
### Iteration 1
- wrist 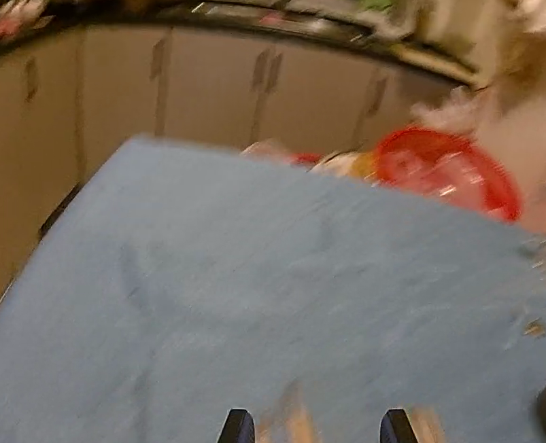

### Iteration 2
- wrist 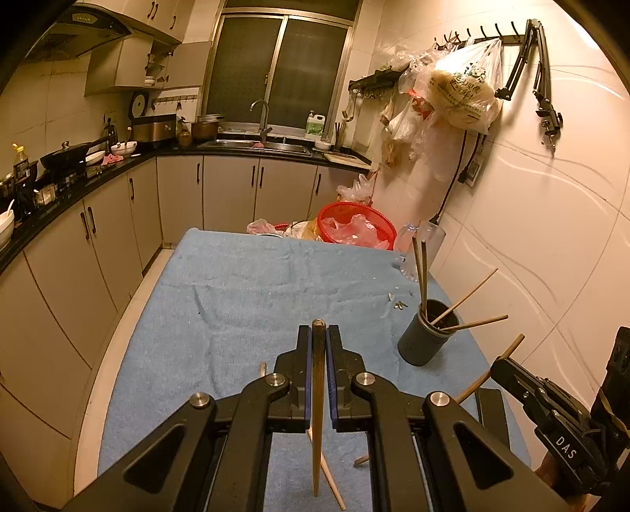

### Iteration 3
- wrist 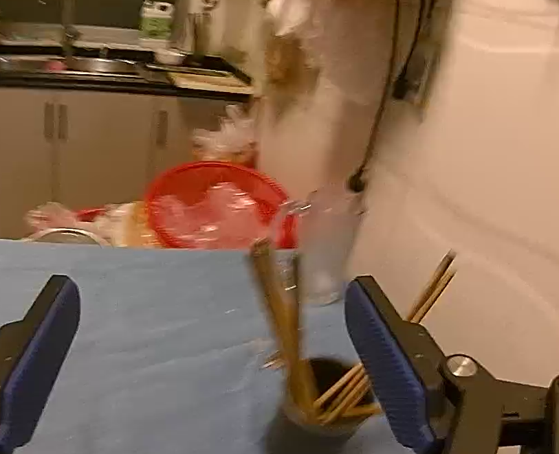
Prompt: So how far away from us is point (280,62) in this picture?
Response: 109.4 centimetres

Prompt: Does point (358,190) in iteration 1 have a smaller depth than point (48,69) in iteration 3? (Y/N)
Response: Y

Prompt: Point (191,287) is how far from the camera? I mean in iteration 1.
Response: 34.3 centimetres

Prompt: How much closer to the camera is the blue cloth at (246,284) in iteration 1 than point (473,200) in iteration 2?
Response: 25.7 centimetres

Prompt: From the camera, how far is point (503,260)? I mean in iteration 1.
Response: 48.9 centimetres

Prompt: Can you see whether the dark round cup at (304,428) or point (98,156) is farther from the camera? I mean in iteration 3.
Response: point (98,156)

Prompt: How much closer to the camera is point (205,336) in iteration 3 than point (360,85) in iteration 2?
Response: 83.2 centimetres

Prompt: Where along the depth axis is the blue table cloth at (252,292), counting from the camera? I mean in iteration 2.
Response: 46.0 centimetres

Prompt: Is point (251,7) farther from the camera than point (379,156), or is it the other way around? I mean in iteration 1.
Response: point (251,7)

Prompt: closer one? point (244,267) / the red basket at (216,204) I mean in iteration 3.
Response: point (244,267)

